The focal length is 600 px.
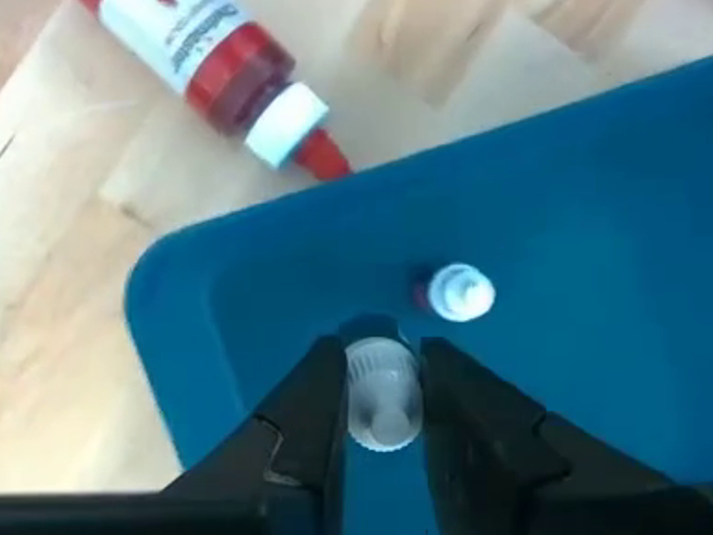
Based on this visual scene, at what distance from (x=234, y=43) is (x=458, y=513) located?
0.493 feet

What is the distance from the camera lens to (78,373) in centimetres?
20.9

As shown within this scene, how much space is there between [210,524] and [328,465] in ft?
0.102

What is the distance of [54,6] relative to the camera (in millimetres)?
205

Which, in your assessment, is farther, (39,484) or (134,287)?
(39,484)

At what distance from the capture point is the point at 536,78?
0.227 meters

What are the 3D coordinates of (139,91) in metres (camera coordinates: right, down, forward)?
(-0.076, -0.062, 0.209)

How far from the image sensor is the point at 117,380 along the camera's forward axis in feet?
0.693

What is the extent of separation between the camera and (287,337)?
21.7 cm

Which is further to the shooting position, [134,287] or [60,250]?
[60,250]

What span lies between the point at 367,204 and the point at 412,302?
0.129 feet

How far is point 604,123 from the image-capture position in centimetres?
22.5

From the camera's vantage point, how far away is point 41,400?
0.208 meters

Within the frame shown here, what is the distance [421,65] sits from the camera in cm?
22.1

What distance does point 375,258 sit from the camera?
0.219 m

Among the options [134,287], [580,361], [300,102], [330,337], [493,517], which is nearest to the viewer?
[493,517]

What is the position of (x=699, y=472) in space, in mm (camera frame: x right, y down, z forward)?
(133, 80, 238)

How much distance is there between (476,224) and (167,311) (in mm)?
114

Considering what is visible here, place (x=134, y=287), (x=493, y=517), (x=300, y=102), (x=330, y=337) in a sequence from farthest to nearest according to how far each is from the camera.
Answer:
(x=300, y=102) → (x=134, y=287) → (x=330, y=337) → (x=493, y=517)

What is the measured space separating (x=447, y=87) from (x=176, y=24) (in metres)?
0.098

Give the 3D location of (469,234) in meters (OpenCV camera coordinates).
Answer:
(0.041, -0.012, 0.223)

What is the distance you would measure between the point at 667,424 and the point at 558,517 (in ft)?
0.687

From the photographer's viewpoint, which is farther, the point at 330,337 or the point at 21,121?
the point at 21,121
